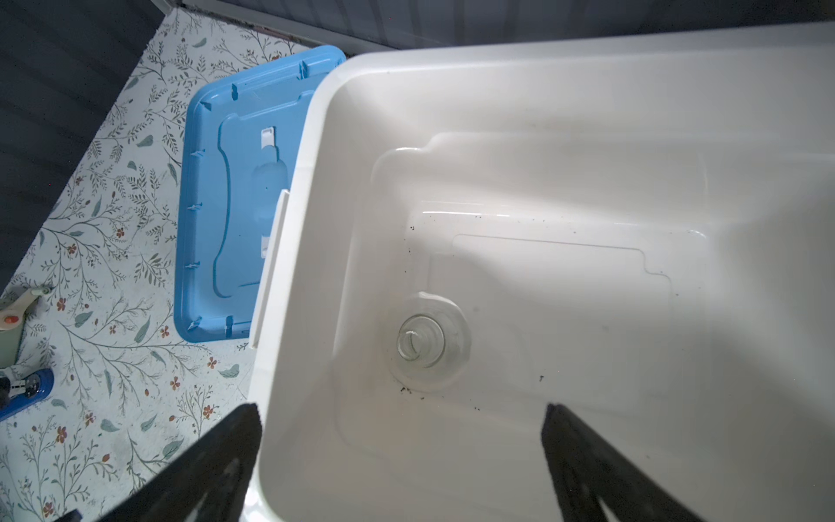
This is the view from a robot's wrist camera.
side offset from the jaws to the white bin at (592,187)	6.4 in to the right
side offset from the jaws to the blue lid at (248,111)	8.1 in to the left
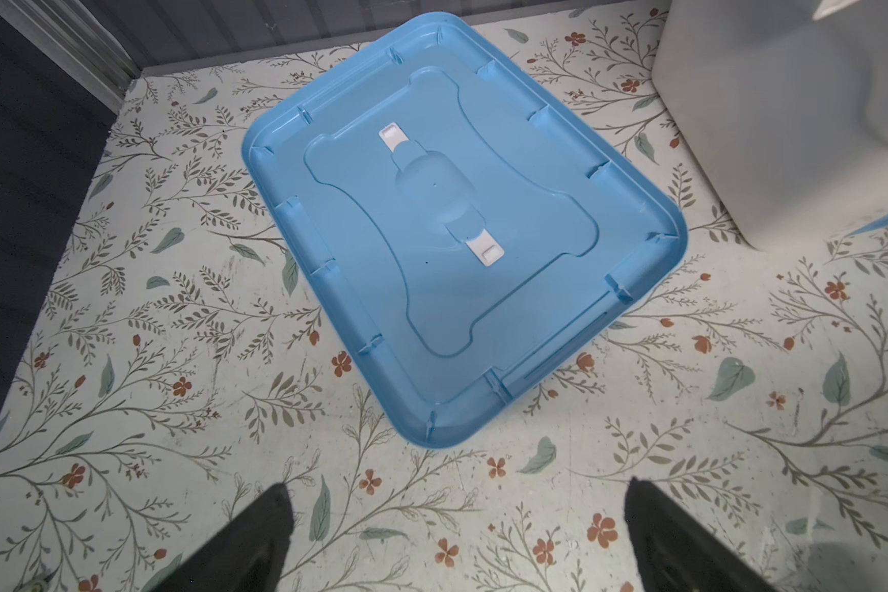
side offset from the jaws to the blue lid	0.7 in to the right
